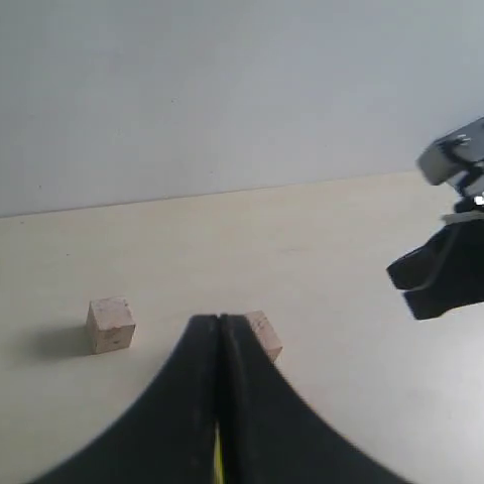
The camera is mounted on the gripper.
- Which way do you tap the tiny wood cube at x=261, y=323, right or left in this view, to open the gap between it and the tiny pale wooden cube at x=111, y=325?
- Right
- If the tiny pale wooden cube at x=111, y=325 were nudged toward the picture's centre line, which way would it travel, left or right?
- Right
